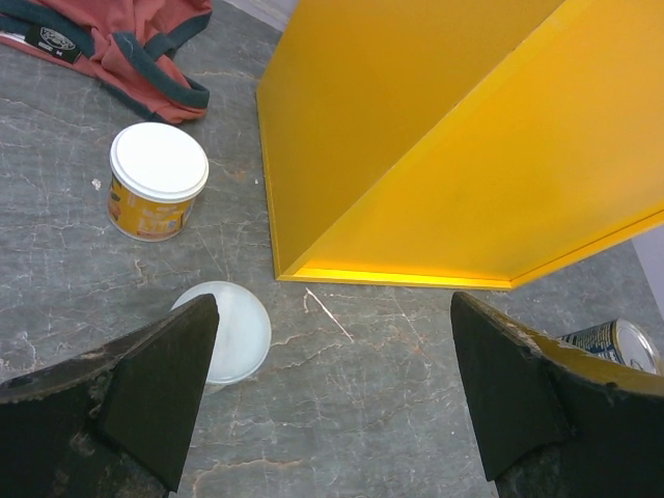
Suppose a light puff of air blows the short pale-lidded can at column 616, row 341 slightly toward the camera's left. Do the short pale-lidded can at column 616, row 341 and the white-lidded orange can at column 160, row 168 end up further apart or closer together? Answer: Closer together.
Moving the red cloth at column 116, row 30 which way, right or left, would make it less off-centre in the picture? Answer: Right.
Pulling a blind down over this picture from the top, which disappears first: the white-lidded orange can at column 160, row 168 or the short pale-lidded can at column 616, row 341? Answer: The white-lidded orange can.
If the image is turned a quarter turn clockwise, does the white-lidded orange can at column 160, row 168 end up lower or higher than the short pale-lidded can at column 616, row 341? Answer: Higher.
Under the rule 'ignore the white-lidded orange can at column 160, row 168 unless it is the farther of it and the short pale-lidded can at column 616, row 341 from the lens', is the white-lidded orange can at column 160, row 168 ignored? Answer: Yes.
